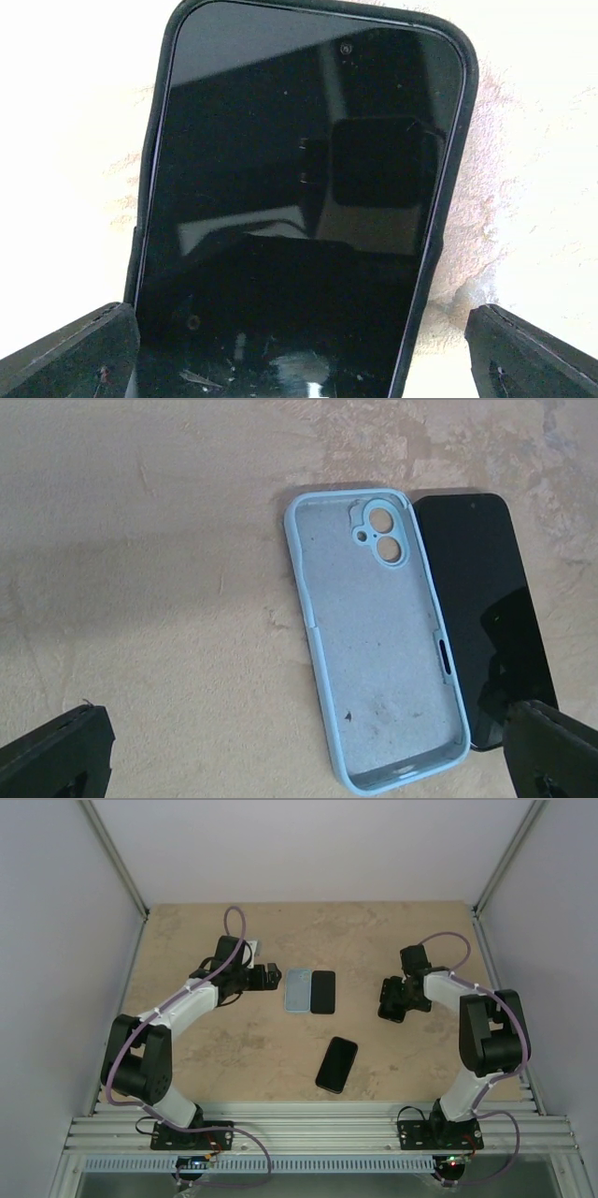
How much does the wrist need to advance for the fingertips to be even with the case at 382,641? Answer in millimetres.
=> 119
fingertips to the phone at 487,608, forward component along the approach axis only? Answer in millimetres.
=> 149
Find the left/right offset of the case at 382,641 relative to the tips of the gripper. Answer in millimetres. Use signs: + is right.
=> +41
